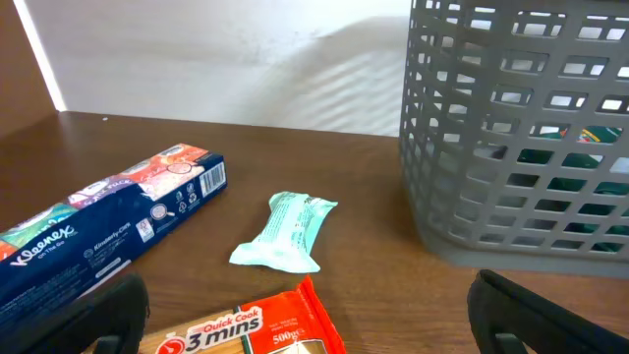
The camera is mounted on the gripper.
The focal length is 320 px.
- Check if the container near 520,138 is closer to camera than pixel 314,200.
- Yes.
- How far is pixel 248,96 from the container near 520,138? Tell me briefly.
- Around 467mm, point to point.
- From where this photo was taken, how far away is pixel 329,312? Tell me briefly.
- It's roughly 279mm from the lens.
